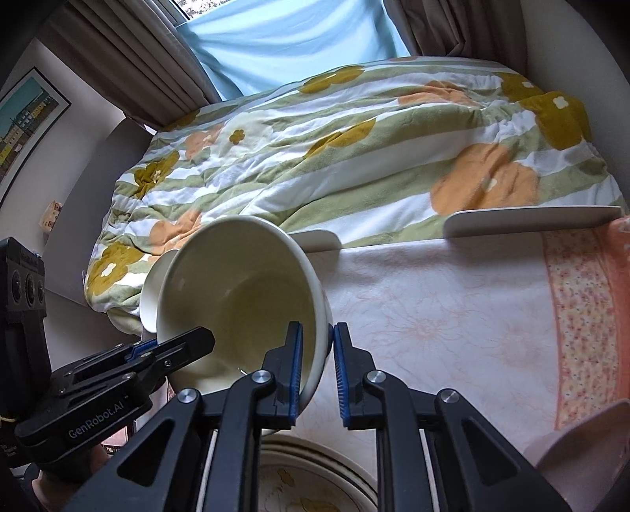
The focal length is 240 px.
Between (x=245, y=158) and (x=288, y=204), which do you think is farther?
(x=245, y=158)

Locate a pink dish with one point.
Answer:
[583,446]

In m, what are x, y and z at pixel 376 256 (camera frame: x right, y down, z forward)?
(0.057, -0.010, 0.224)

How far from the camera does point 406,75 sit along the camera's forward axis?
0.573 meters

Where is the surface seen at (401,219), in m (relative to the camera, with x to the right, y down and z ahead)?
(0.165, -0.092, 0.441)

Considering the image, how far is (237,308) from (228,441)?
0.116 m

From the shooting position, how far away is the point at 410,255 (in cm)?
21.2

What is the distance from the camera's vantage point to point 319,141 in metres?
0.607

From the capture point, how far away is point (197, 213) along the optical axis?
2.364ft

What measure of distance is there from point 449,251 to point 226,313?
0.195 meters

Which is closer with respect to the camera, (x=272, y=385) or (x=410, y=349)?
(x=272, y=385)

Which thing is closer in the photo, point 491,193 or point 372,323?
point 372,323

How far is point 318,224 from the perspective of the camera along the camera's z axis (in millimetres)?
495

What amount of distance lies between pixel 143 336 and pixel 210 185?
63.6cm

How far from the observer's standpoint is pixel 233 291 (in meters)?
0.155

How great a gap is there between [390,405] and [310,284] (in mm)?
52

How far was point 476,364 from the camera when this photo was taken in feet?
0.514

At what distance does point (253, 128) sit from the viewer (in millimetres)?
748
